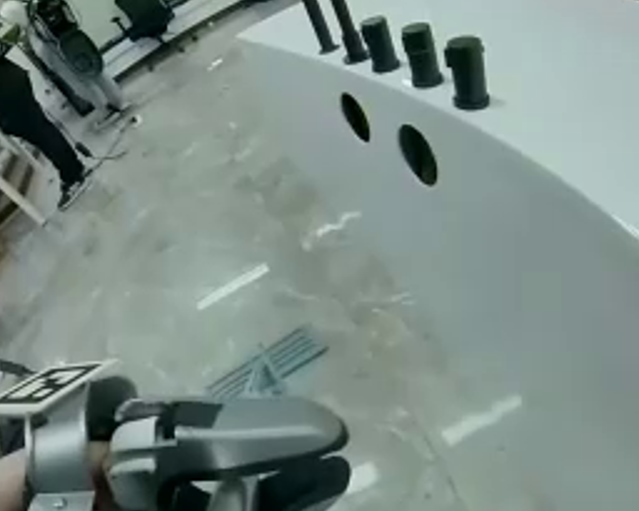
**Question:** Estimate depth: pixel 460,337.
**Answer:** 81.5 centimetres

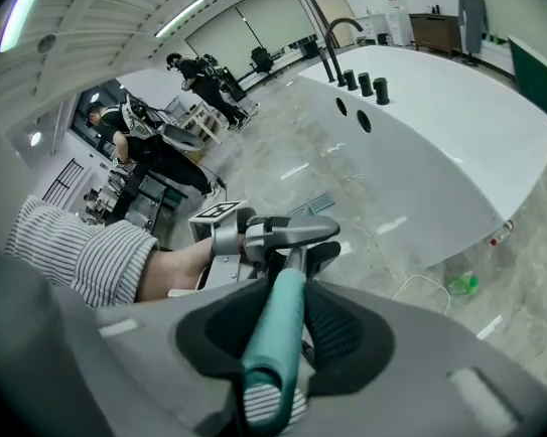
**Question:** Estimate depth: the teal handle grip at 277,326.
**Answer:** 8.7 centimetres

